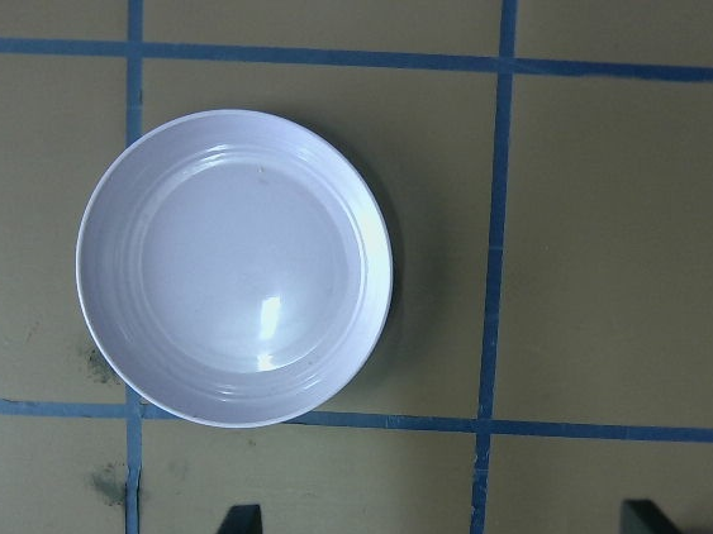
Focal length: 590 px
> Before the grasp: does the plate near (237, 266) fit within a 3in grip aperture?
No
